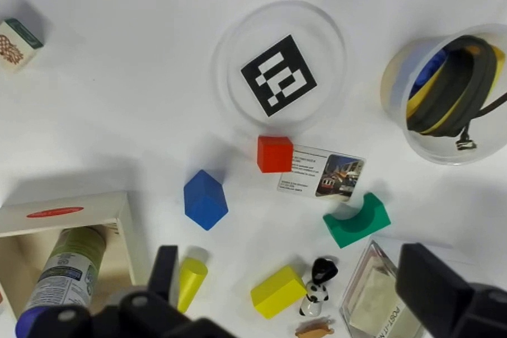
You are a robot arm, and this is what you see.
**Question:** Do you know how wide the red cube is?
**Answer:** 3.5 centimeters

**Question:** How wide does the hand have to open to take the yellow block @ (278, 292)?
**Answer:** 4.1 centimeters

**Question:** Measure the width of the marker from the image.
**Answer:** 5.7 centimeters

**Question:** Tell me the actual length of the yellow block @ (278, 292).
**Answer:** 6.5 centimeters

**Question:** Which has the lower depth value, the yellow cylinder or the blue block @ (205, 201)?
**Answer:** The blue block

